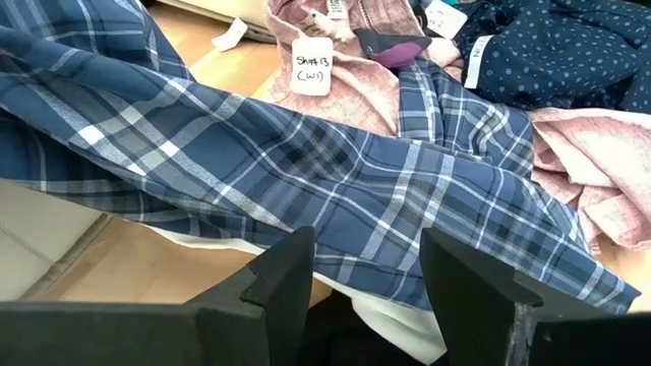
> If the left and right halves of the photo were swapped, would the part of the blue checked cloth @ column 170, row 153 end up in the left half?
no
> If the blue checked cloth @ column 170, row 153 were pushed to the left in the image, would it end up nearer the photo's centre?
no
